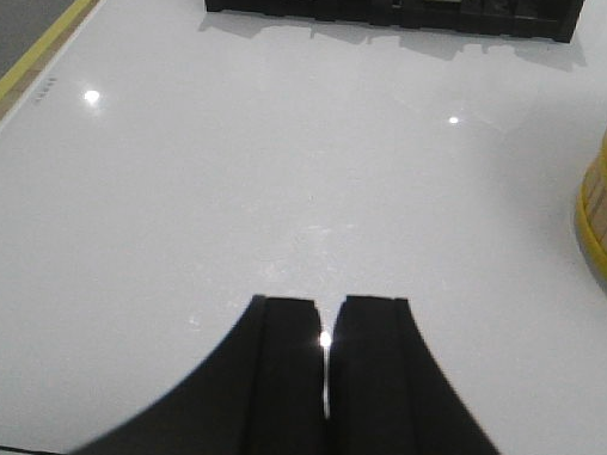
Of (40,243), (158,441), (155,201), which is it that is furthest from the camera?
(155,201)

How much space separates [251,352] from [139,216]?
36.8cm

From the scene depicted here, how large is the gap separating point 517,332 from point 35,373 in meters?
0.30

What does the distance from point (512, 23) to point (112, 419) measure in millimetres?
535

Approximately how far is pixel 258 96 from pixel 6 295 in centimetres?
27.4

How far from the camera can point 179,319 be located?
0.38 meters

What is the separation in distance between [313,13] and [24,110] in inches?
12.23

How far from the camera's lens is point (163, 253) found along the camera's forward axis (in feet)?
1.38

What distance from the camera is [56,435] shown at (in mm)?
334

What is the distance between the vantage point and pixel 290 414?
0.08 metres

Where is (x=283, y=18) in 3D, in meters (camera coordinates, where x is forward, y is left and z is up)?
(0.649, 0.022, 0.233)

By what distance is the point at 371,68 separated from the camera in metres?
0.58

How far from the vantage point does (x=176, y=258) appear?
41.8 cm

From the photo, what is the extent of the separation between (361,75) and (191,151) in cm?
19.1

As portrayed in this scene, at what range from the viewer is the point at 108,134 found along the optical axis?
0.51 meters

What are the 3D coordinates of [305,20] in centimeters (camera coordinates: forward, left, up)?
(64.6, -0.2, 23.0)

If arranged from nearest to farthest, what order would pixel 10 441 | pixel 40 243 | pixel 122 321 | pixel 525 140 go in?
pixel 10 441 < pixel 122 321 < pixel 40 243 < pixel 525 140

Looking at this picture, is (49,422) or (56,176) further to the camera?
(56,176)

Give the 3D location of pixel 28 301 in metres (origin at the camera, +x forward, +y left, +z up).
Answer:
(0.394, 0.179, -0.048)

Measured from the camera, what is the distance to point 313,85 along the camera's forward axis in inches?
22.17

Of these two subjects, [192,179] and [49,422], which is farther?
[192,179]

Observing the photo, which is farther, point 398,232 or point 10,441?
point 398,232

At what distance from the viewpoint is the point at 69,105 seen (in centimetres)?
53.7
